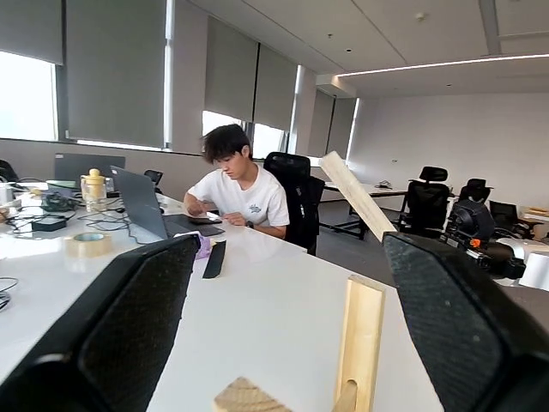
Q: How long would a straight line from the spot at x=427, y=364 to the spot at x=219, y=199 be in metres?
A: approximately 1.29 meters
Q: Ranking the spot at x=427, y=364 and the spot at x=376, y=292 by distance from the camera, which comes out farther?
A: the spot at x=376, y=292
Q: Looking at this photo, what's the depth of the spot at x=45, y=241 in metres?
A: approximately 0.83 meters
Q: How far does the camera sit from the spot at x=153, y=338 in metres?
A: approximately 0.07 meters
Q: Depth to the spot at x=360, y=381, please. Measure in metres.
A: approximately 0.26 meters
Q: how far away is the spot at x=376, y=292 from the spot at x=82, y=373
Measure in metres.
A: approximately 0.24 meters
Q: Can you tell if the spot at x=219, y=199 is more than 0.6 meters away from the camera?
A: yes
